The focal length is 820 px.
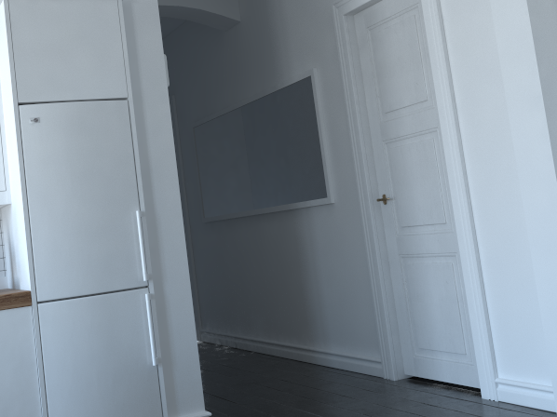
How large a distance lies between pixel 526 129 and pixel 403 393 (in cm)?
185

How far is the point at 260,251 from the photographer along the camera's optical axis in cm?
685

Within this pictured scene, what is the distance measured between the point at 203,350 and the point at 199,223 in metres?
1.21

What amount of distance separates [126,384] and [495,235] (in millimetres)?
2041

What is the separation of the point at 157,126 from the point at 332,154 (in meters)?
1.63

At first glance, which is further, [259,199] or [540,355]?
[259,199]

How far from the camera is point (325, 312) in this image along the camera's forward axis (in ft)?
19.7

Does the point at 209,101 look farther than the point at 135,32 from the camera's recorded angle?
Yes

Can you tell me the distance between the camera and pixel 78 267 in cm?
408

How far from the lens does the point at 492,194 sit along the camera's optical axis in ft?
14.3

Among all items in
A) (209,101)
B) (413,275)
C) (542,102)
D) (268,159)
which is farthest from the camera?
(209,101)

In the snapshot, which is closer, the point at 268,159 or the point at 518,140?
the point at 518,140

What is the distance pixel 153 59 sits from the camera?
443cm

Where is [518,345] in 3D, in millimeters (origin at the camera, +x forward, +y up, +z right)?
(4321, -687, 1207)

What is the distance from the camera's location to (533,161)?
12.5 ft

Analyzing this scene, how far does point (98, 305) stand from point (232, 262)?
10.8 ft

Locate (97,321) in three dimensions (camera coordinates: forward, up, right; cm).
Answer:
(410, -56, -91)

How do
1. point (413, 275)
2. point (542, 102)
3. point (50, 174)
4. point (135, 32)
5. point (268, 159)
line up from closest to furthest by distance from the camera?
point (542, 102) < point (50, 174) < point (135, 32) < point (413, 275) < point (268, 159)

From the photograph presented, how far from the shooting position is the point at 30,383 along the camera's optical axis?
3.96 m

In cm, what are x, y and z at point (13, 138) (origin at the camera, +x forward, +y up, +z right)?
(407, 35, -135)

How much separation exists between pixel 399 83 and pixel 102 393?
8.19 feet

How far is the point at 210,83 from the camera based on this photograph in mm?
7413

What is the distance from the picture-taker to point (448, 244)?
4791 mm
